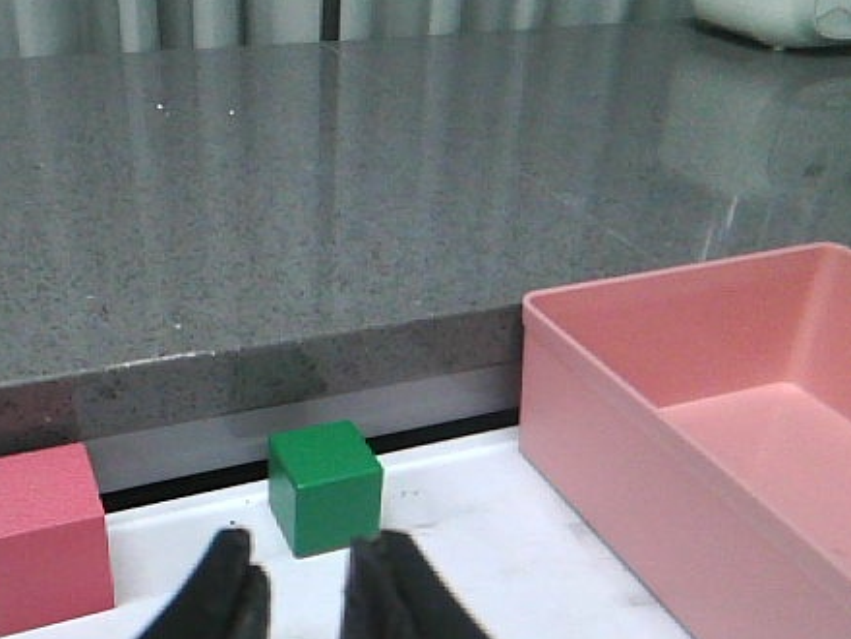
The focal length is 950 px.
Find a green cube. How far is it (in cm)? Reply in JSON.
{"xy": [325, 475], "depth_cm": 48.3}
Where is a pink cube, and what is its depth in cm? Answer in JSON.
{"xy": [37, 537], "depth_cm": 42.8}
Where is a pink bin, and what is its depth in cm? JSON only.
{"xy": [733, 413], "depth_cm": 62.5}
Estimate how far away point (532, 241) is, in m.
0.63
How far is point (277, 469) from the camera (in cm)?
50.2
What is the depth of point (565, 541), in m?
0.52
